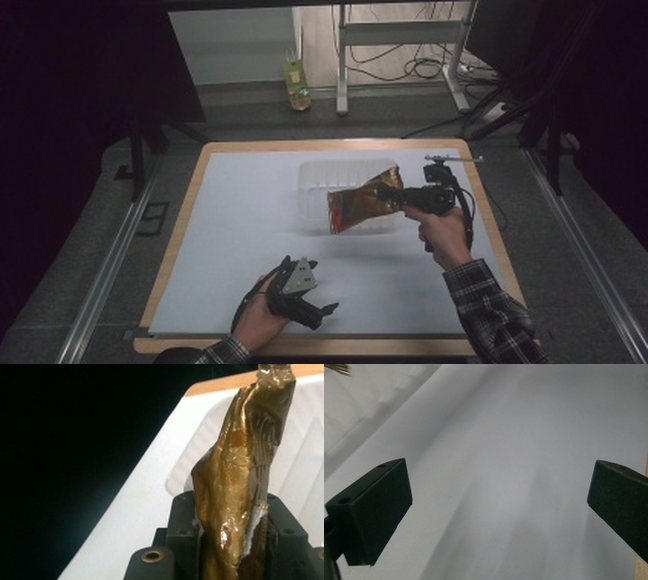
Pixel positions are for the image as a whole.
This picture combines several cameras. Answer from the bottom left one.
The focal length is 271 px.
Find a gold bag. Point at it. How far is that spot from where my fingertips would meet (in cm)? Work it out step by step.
Where the fingertips would meet: pixel (222, 513), depth ≈ 11.2 cm
Gold bag: pixel (236, 511), depth ≈ 7.4 cm
Forward = object depth − fingertip depth = 7.4 − 11.2 = -3.8 cm
Right of the fingertips ≈ 0.1 cm
Down from the fingertips ≈ -0.3 cm
Distance = √(forward² + right² + down²) = √((-3.8)² + 0.1² + (-0.3)²) = 3.8 cm
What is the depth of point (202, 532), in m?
0.082
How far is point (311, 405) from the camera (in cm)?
24.6
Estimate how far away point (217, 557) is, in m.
0.074
